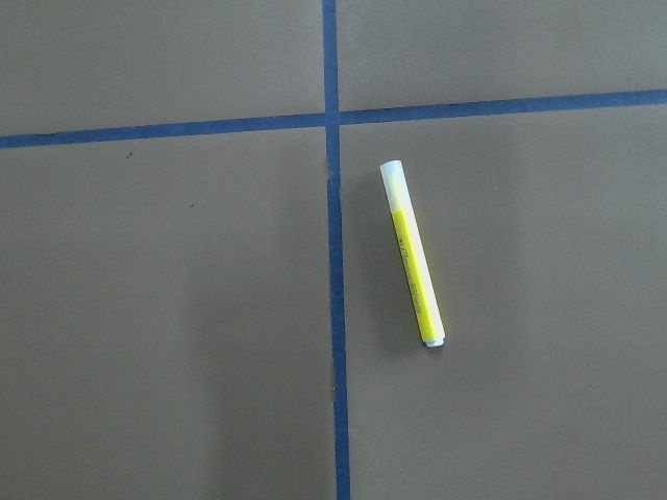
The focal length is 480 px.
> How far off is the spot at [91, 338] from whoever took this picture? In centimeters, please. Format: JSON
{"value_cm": 37.2}
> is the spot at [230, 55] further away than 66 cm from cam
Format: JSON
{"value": false}
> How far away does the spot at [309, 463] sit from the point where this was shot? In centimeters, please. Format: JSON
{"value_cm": 34.8}
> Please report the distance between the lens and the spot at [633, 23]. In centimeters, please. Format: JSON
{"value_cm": 34.0}
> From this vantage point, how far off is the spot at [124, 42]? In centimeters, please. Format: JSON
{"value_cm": 38.2}
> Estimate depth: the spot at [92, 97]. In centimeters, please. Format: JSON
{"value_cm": 38.3}
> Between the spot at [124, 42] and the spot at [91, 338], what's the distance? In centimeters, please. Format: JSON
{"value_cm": 23.4}
